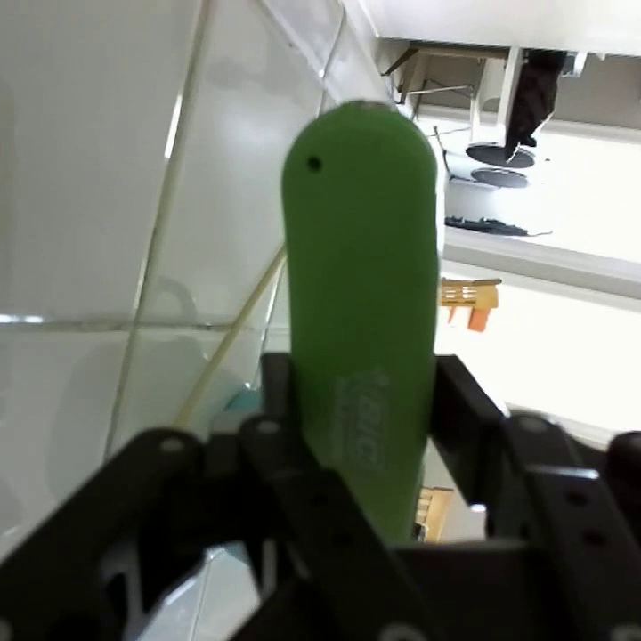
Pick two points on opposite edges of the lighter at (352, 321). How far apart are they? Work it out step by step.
Actual size ≈ 3.2 cm
Edge pixels: (289, 323), (435, 320)
Size in the image = sqrt((435 - 289)^2 + (323 - 320)^2) = 146 px
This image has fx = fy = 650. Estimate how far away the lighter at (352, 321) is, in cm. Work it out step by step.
Depth = focal length * actual size / size in the image = 650 * 3.2 / 146 = 14.2 cm
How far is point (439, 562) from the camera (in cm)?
9.3
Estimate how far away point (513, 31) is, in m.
3.190
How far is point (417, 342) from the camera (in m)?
0.145
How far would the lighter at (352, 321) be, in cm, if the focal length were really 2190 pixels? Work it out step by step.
Depth = focal length * actual size / size in the image = 2190 * 3.2 / 146 = 48.0 cm
